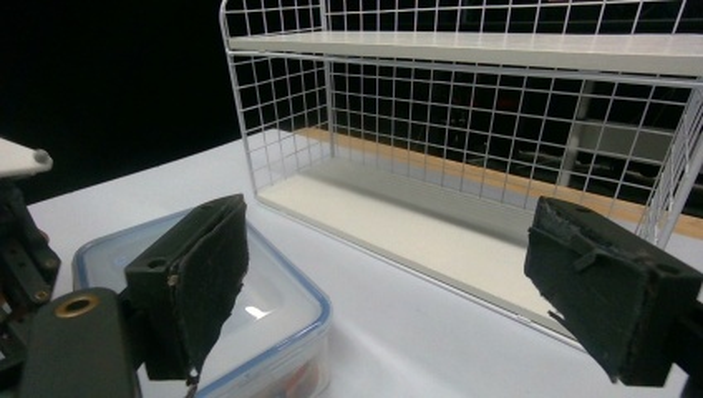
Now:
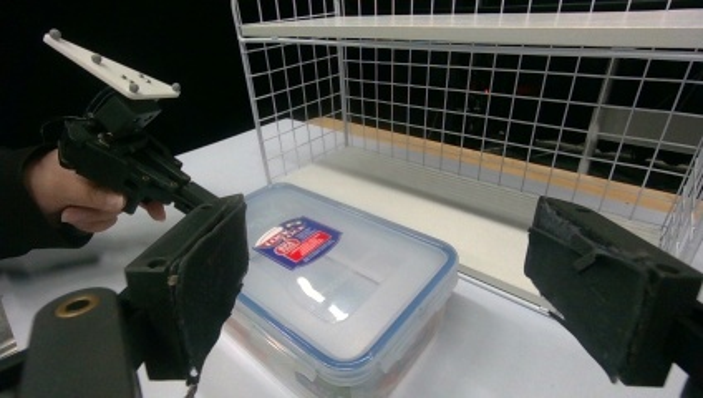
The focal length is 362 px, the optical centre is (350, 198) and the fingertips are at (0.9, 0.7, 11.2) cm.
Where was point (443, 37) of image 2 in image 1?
[425, 55]
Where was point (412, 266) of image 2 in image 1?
[398, 277]
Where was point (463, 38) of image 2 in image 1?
[444, 57]
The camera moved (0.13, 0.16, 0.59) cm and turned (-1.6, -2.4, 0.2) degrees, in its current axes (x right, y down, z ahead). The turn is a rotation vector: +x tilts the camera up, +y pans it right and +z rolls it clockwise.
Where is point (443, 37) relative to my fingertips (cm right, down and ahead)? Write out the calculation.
In image 1: (425, 55)
Lens distortion: small
Corrected for the turn = (425, 55) rotated by (1.6, 2.4, -0.2) degrees = (441, 41)
Shift in y = 41 - 37 = 4 px, too small to triangulate
Depth by eye ≈ 25.3 cm
Right of the camera = (x - centre x) * depth / focal length = (443 - 350) * 25.3 / 362 = 6.5 cm
Down from the camera = (y - centre y) * depth / focal length = (37 - 198) * 25.3 / 362 = -11.3 cm
Offset = (right, down, depth) - fingertips = (6.5, -11.3, 25.3) - (0.9, 0.7, 11.2) = (5.6, -12.0, 14.1) cm
Would the fingertips close on that exact spot? no
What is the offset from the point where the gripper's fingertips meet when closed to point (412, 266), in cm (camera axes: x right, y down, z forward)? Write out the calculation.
In image 1: (398, 277)
Lens distortion: small
Corrected for the turn = (398, 277) rotated by (1.6, 2.4, -0.2) degrees = (413, 267)
Shift in x = 413 - 412 = 1 px, too small to triangulate
Depth by eye ≈ 23.6 cm
Right of the camera = (x - centre x) * depth / focal length = (412 - 350) * 23.6 / 362 = 4.0 cm
Down from the camera = (y - centre y) * depth / focal length = (266 - 198) * 23.6 / 362 = 4.4 cm
Offset = (right, down, depth) - fingertips = (4.0, 4.4, 23.6) - (0.9, 0.7, 11.2) = (3.1, 3.7, 12.4) cm
Would the fingertips close on that exact spot? no
